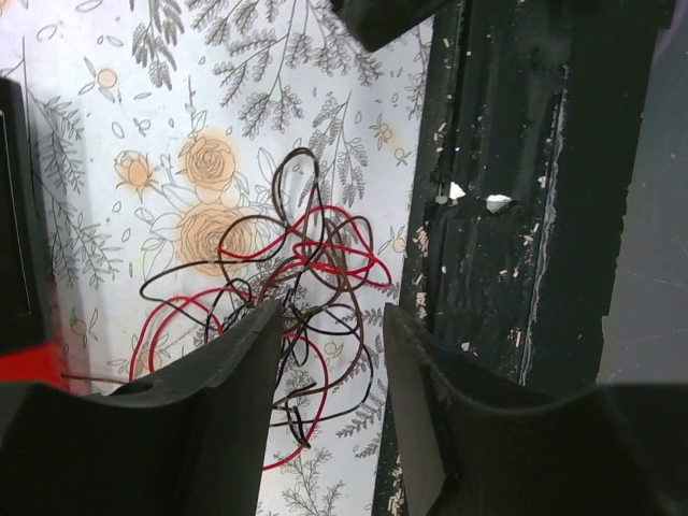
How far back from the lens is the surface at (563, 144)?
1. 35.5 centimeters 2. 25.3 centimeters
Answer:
2
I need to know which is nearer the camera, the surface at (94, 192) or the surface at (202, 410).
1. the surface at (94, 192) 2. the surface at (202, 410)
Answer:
2
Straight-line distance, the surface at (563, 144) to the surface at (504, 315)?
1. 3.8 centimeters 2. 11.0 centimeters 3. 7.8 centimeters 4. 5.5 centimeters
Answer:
2
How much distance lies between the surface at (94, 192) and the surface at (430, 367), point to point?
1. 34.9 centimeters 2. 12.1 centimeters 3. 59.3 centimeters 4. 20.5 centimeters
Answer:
4
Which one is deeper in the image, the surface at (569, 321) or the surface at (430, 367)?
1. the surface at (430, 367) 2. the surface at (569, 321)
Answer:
2
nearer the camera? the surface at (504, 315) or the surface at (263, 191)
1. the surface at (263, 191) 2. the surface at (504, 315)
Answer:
1
